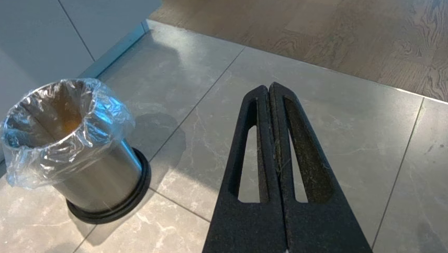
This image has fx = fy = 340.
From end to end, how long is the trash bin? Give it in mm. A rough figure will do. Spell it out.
three hundred forty-three millimetres
